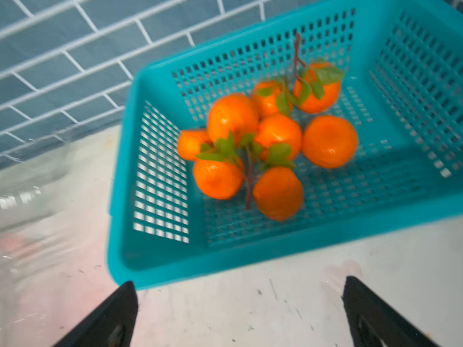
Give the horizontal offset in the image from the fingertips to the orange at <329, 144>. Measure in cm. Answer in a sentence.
It's 10.9 centimetres right.
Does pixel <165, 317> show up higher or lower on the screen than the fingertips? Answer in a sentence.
Pixel <165, 317> is lower in the picture.
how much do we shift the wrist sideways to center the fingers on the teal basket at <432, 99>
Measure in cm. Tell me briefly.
Approximately 22.2 centimetres right.
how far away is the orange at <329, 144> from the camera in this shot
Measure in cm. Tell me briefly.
24.2 centimetres, roughly.
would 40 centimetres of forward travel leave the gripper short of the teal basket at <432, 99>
no
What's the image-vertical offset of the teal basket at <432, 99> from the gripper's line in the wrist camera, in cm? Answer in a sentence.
Go 4.8 centimetres up.
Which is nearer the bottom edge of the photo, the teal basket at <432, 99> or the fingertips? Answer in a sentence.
The fingertips are closer to the bottom edge than the teal basket at <432, 99>.
